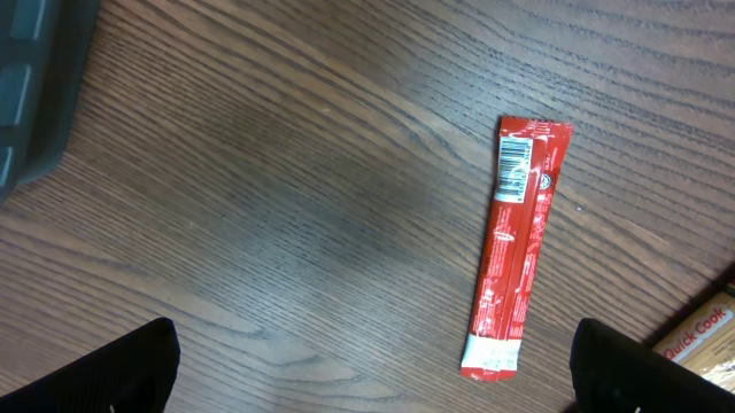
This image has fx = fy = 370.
The actual distance between point (326, 138) and point (463, 153) is close to 2.8 inches.
The direct distance between point (309, 139) and point (583, 48) works out to 5.6 inches.
Measured from the camera, the farther of point (294, 286) and point (583, 48) is point (294, 286).
Point (463, 153) has a depth from the camera of 7.7 inches.
From the lens, point (309, 139) is about 7.8 inches away.
The depth of point (21, 43) is 6.0 inches.
The actual distance between point (30, 72) and point (294, 286) is close to 6.3 inches.
In this image, the depth of point (30, 72) is roughly 6.4 inches.
